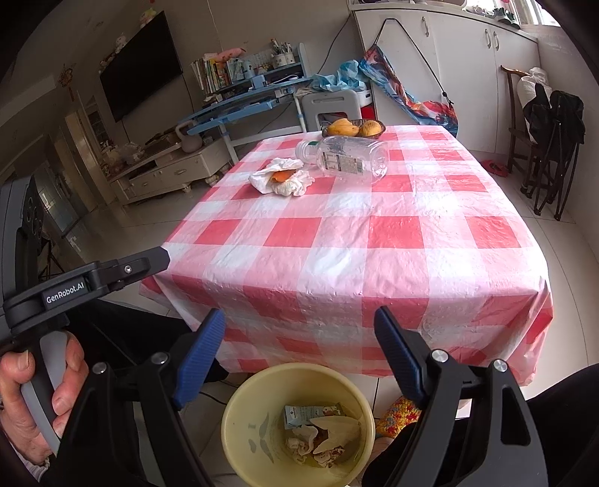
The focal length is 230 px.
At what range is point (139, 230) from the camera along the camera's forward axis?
4.930 ft

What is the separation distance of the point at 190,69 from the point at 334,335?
2.052m

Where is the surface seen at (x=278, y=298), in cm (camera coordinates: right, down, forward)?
(-1.9, 4.2, 20.7)

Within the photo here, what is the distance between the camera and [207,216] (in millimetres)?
340

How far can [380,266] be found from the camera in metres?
0.189

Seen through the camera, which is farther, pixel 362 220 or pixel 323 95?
pixel 323 95

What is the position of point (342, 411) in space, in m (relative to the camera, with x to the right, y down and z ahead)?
(0.090, 0.331, 0.389)

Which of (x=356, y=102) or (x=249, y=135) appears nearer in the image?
(x=356, y=102)

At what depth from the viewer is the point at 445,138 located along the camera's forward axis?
37.0 centimetres

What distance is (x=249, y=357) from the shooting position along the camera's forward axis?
1.227 ft

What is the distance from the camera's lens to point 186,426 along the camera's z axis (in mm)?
454

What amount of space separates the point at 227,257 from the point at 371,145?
0.746 feet

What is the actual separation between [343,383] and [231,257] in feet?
0.715

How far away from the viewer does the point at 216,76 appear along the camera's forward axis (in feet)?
3.780

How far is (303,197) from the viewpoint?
0.311m

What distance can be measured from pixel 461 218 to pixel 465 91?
1.249m

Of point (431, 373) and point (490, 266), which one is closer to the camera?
point (431, 373)

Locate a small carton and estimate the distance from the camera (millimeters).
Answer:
[313, 414], 382 millimeters
